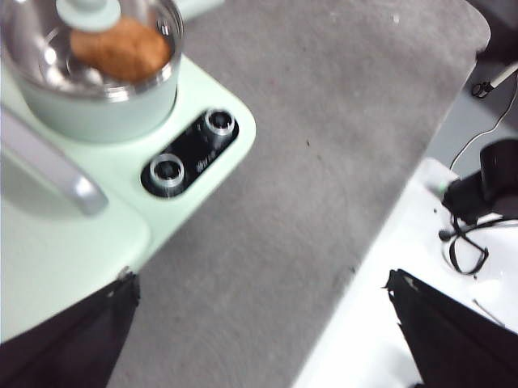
From the camera's view, which side of the orange-brown potato should I push, right or left, to slide it toward the knob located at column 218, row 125?
left
Sorting the knob and the orange-brown potato by pixel x in ascending order, which comes first, the knob or the orange-brown potato?
the orange-brown potato
